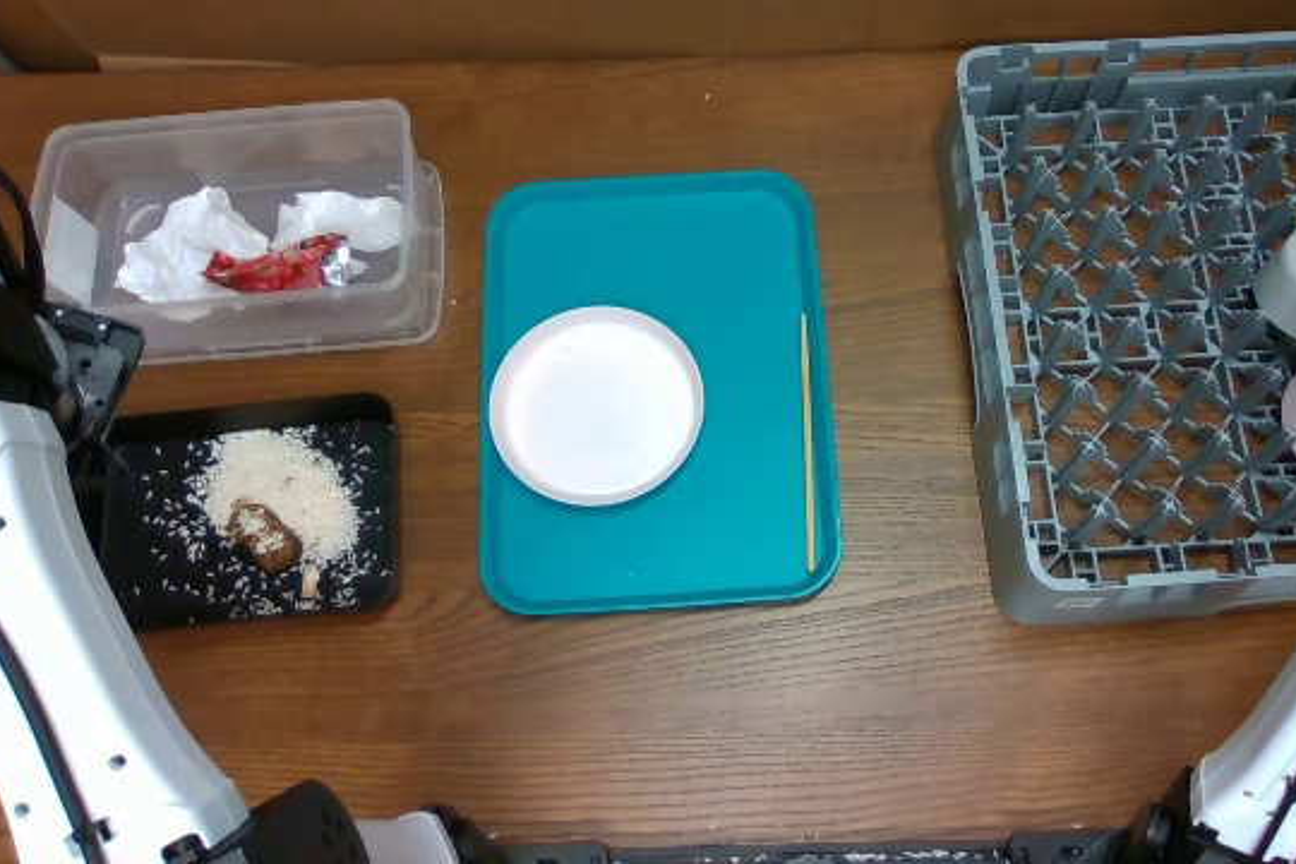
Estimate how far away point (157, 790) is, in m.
0.38
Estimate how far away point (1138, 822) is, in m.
0.73
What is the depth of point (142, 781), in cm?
37.4
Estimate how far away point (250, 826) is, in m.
0.39
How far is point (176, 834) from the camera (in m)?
0.37
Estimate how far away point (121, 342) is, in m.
0.59
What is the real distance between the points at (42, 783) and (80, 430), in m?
0.24
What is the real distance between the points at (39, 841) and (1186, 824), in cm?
61.1
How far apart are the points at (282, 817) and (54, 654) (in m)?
0.10
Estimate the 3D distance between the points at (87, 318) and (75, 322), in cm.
0.6
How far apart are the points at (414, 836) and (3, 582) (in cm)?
33.0
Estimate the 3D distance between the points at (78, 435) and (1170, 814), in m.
0.67
